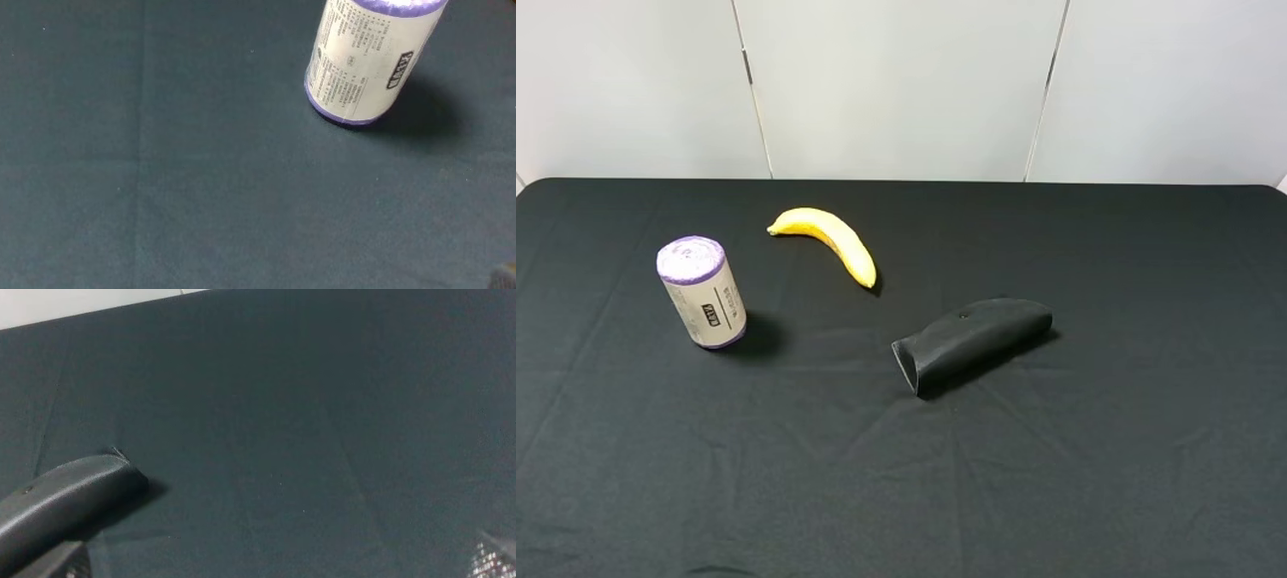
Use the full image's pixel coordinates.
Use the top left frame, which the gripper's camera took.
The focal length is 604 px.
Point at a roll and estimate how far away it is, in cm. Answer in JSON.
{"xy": [376, 28], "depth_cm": 34.0}
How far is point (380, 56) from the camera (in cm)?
35.7
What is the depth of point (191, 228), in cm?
37.4
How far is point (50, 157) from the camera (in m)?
0.397
